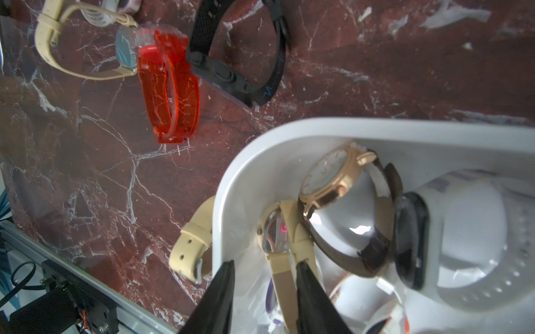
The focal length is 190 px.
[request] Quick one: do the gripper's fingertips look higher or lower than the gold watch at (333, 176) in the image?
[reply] lower
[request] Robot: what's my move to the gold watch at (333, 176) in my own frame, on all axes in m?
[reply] right 0.035, up 0.040, forward 0.020
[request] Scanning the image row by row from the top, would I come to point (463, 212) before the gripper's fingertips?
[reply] yes
